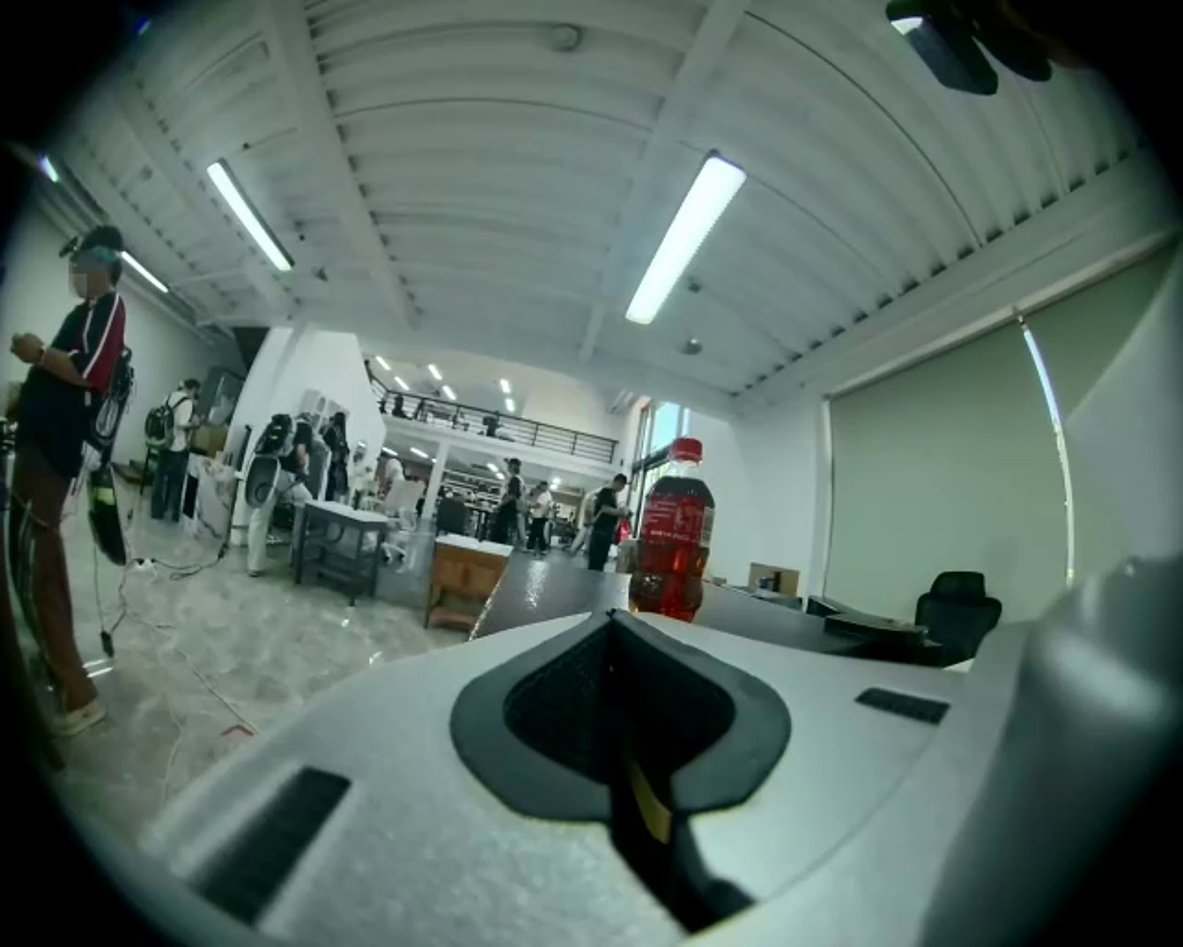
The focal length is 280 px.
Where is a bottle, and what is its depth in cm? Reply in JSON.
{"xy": [671, 529], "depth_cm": 21.6}
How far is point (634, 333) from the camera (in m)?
2.443
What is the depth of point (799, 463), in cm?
214.1
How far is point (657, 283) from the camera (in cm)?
146.5
